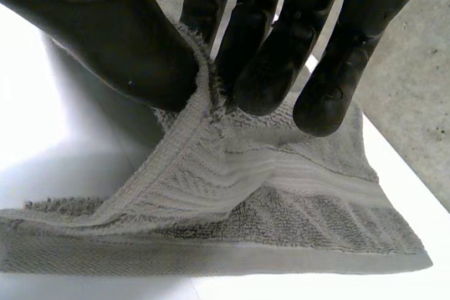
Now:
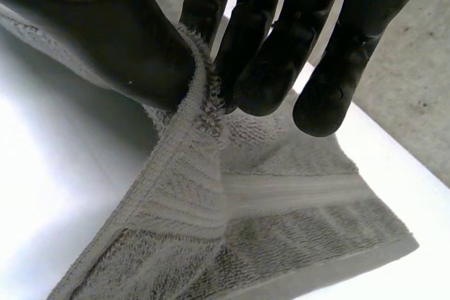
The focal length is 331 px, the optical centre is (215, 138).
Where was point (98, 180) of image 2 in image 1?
[112, 144]
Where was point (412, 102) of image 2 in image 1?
[430, 127]
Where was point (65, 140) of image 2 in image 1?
[80, 95]
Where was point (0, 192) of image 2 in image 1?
out of view
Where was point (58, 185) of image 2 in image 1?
[67, 142]
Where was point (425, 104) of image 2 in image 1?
[443, 130]
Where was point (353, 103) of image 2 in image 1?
[368, 119]
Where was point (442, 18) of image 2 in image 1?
out of view
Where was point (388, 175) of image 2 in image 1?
[400, 197]
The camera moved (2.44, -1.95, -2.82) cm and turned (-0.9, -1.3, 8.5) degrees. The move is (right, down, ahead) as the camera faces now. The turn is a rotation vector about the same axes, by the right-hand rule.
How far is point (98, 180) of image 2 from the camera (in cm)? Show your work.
In image 1: (112, 144)
Lens distortion: small
Without the rotation = (112, 144) rotated by (0.9, 1.3, -8.5) degrees = (122, 153)
Parallax in y = 153 - 180 = -27 px
Pixels from centre = 153 - 138 = 15 px
Depth = (focal length * move down - pixels from centre * move ahead) / parallax = (331 * (-1.95) - 15 * (-2.82)) / (-27) = (-645.45 - (-42.3)) / (-27) = -603.15 / (-27) = 22.3 cm
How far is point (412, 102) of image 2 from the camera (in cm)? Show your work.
In image 1: (430, 127)
Lens distortion: small
Without the rotation = (430, 127) rotated by (0.9, 1.3, -8.5) degrees = (437, 89)
Parallax in x = 437 - 412 = 25 px
Pixels from centre = 437 - 215 = 222 px
Depth = (focal length * move right - pixels from centre * move ahead) / parallax = (331 * 2.44 - 222 * (-2.82)) / 25 = (807.64 - (-626.04)) / 25 = 1433.68 / 25 = 57.3 cm
